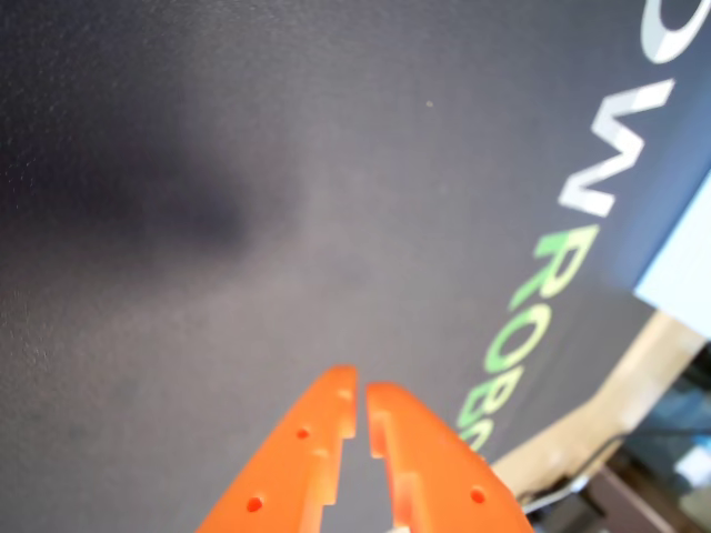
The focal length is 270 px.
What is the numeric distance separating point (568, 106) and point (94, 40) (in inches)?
9.62

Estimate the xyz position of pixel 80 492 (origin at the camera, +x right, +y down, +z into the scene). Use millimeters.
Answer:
(-148, 125, 146)

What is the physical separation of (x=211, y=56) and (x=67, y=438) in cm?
18.4

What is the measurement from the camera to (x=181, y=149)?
102 mm

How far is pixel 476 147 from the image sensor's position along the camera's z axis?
0.160 meters

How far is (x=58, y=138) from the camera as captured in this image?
0.284 ft

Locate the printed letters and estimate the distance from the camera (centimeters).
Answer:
(556, 268), 26.2 centimeters

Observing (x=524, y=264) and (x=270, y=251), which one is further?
(x=524, y=264)

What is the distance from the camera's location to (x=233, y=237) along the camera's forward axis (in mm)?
124

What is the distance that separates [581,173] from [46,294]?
0.331 metres

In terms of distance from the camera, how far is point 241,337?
0.148m

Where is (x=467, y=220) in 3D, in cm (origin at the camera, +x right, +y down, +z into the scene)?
(8.0, -3.1, 18.3)

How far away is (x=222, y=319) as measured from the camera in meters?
0.138

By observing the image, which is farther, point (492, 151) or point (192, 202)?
point (492, 151)

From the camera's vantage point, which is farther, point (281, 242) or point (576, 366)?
point (576, 366)

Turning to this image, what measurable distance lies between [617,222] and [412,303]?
0.249m

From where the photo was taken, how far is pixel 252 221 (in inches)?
4.89

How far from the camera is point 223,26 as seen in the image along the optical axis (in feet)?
0.304
